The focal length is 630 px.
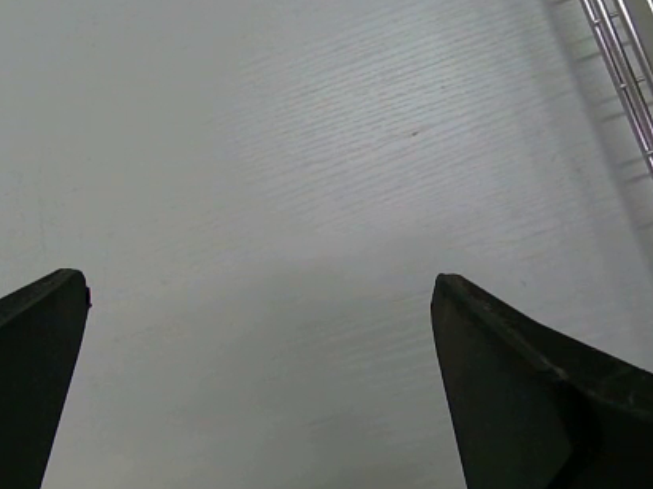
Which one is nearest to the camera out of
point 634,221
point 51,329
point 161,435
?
point 51,329

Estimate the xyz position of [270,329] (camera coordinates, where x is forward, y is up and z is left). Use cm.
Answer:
(31.1, -4.2, 2.8)

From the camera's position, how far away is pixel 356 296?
1.002 ft

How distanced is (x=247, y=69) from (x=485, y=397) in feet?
0.803

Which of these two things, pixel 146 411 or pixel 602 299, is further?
pixel 146 411

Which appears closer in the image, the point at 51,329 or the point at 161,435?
the point at 51,329

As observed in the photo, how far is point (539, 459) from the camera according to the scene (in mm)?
92

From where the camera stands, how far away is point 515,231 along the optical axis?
0.972 ft

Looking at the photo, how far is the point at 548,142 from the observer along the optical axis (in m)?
0.296

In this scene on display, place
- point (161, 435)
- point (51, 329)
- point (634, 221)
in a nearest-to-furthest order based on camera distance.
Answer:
point (51, 329) → point (634, 221) → point (161, 435)

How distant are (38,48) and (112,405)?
0.202 metres

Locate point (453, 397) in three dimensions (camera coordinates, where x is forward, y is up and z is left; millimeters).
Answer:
(135, -32, -26)

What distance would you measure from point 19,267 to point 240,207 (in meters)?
0.130

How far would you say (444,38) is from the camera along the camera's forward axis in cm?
30.4

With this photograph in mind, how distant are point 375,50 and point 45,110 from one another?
0.184m

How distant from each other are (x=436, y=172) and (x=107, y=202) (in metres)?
0.171

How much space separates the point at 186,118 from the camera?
0.321 m

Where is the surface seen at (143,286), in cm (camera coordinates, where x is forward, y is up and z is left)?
(32.1, -2.2, 9.6)

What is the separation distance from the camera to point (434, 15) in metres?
0.305

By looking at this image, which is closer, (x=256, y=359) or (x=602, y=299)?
(x=602, y=299)

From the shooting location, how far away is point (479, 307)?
12.0cm

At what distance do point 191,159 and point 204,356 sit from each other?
0.332 feet

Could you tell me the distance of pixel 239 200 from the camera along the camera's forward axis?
0.315 metres
